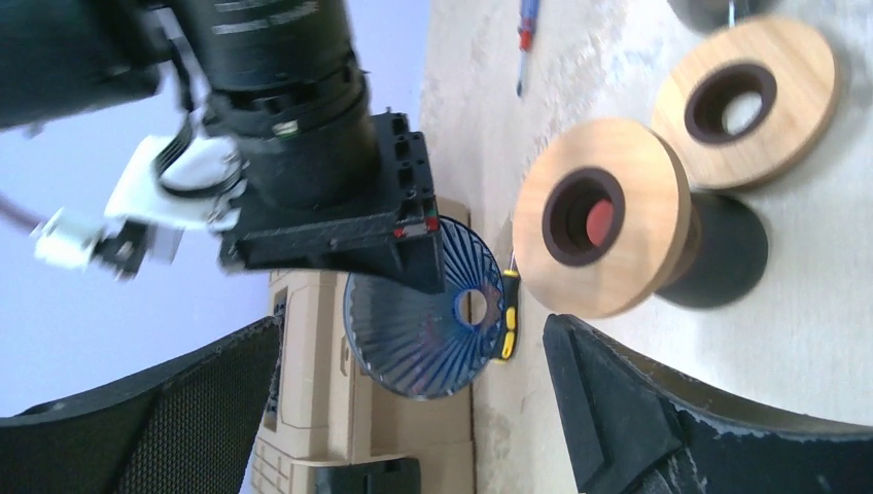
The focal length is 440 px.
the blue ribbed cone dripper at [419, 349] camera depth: 24 centimetres
